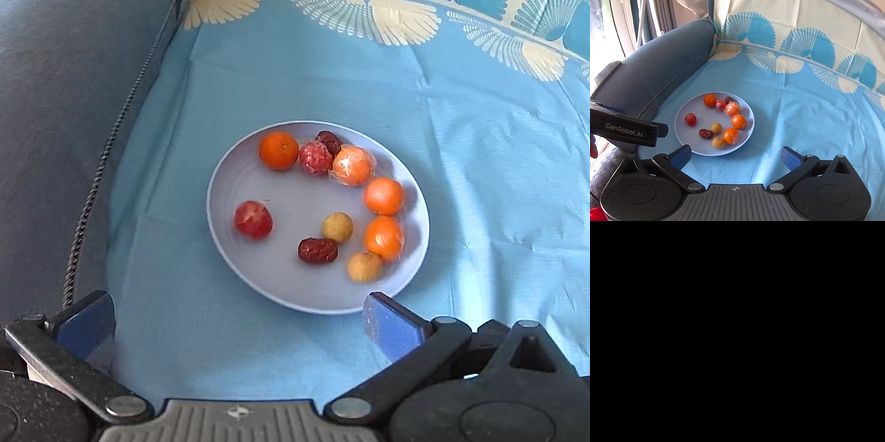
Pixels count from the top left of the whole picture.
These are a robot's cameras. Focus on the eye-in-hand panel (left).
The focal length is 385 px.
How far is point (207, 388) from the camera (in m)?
0.26
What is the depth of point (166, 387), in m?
0.26
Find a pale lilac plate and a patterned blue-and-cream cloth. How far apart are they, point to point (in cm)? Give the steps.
Pale lilac plate: at (247, 188), depth ~ 35.1 cm
Patterned blue-and-cream cloth: at (509, 167), depth ~ 38.2 cm
Difference in the image plane ~ 32.2 cm
Depth difference = 38.2 - 35.1 = 3.1 cm
Distance = sqrt(difference in the image plane**2 + depth difference**2) = sqrt(32.2**2 + 3.1**2) = 32.3 cm
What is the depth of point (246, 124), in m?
0.40
